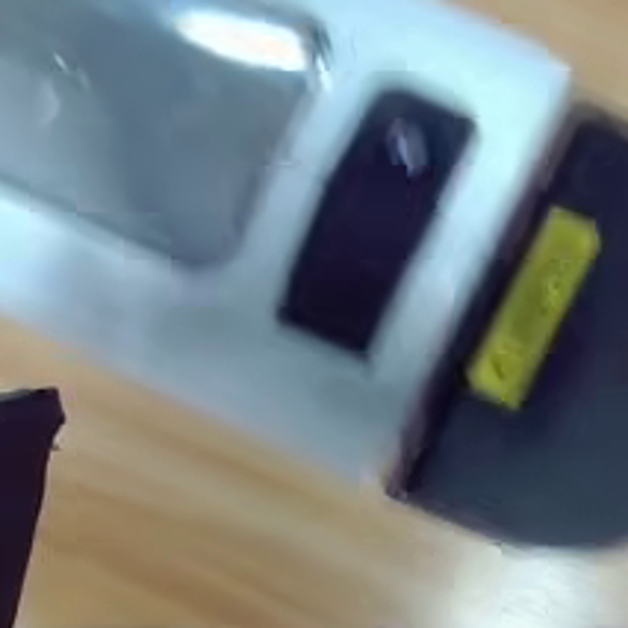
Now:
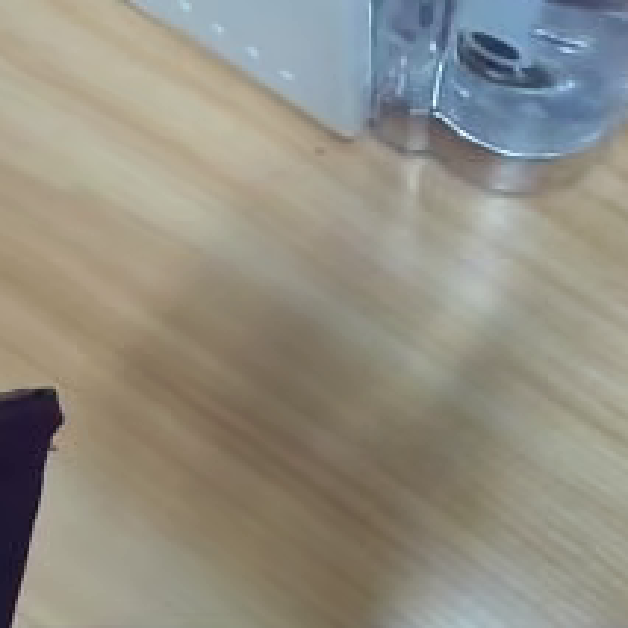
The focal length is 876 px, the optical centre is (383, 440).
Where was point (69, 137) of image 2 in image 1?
[187, 484]
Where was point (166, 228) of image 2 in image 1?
[267, 540]
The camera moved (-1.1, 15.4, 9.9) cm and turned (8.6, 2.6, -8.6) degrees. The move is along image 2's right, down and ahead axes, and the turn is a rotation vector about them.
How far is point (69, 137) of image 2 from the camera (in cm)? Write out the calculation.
Match in image 1: (187, 484)
Lens distortion: small
Corrected for the turn = (187, 484) rotated by (-8.6, -2.6, 8.6) degrees = (127, 585)
Parallax in y = 585 - 137 = 448 px
Pixels from centre = 585 - 440 = 145 px
Depth = (focal length * move down - pixels from centre * move ahead) / parallax = (876 * 15.4 - 145 * 9.9) / 448 = (13490.4 - 1435.5) / 448 = 12054.9 / 448 = 26.9 cm
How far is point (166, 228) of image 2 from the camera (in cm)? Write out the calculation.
Match in image 1: (267, 540)
Lens distortion: small
Corrected for the turn = (267, 540) rotated by (-8.6, -2.6, 8.6) degrees = (198, 655)
Parallax in y = 655 - 228 = 427 px
Pixels from centre = 655 - 440 = 215 px
Depth = (focal length * move down - pixels from centre * move ahead) / parallax = (876 * 15.4 - 215 * 9.9) / 427 = (13490.4 - 2128.5) / 427 = 11361.9 / 427 = 26.6 cm
